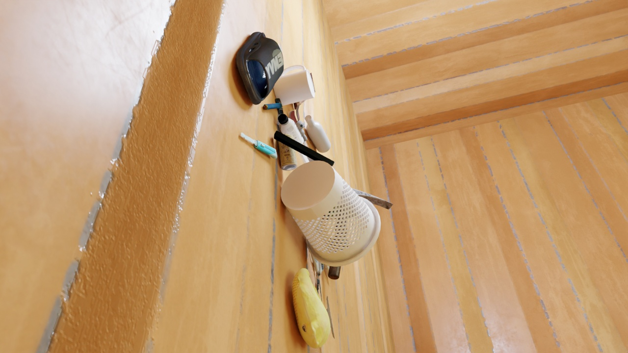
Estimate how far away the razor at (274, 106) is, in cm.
107.1
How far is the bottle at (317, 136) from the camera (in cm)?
146.2
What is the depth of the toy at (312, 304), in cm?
92.3
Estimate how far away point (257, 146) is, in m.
0.892
